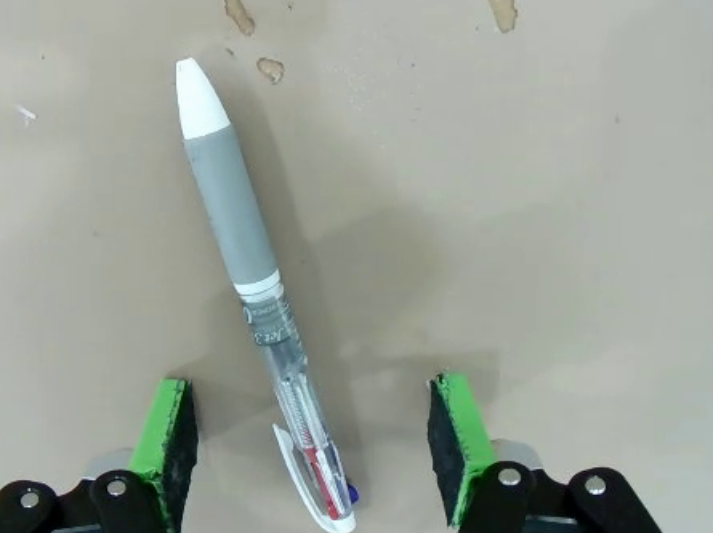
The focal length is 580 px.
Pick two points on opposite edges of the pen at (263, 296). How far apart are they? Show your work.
Actual span ≈ 1.0 cm
Edge pixels: (242, 303), (284, 290)
Span in pixels = √((284 − 242)² + (303 − 290)²) = 44 px
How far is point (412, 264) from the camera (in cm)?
13.9
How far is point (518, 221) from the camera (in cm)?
13.6
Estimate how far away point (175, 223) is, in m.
0.13
